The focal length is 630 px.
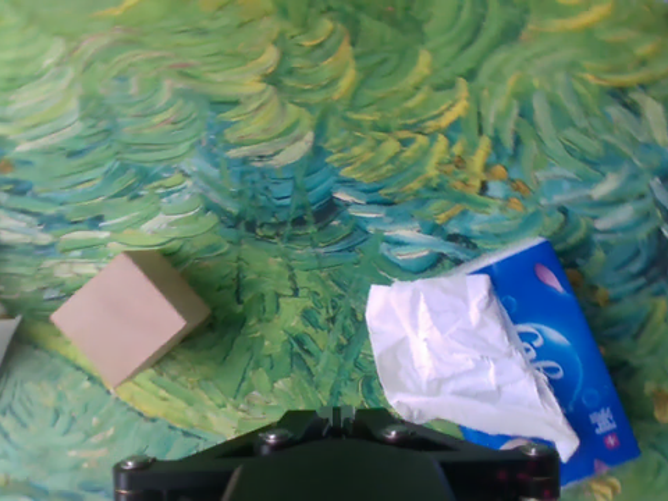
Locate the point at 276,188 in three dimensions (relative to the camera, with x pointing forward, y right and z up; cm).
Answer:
(43.5, -4.0, 4.3)

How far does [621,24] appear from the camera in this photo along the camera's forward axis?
41.8cm

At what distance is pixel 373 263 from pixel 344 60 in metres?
0.141

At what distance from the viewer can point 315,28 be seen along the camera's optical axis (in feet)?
1.417

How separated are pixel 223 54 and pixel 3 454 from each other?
31.8 centimetres

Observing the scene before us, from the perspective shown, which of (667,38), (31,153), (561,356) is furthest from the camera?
(31,153)

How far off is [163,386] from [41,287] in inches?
4.31

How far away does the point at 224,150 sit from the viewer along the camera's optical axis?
1.434 feet

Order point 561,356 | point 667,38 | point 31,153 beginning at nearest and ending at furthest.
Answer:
1. point 561,356
2. point 667,38
3. point 31,153

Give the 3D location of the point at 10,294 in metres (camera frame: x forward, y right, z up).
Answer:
(0.446, -0.225, -0.030)

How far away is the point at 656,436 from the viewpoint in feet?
1.378

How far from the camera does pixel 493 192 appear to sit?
1.392ft

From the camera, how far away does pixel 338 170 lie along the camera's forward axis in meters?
0.432

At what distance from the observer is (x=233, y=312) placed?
43.9cm

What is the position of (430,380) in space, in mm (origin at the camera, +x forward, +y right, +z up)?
(382, 59, -79)

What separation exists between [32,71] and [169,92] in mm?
97

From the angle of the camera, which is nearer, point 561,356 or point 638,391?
point 561,356

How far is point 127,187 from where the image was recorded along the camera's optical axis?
44.1cm

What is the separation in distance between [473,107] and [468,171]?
44 mm

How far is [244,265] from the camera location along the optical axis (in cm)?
43.8

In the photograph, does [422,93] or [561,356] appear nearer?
[561,356]

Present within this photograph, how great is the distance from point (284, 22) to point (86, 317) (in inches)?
9.18
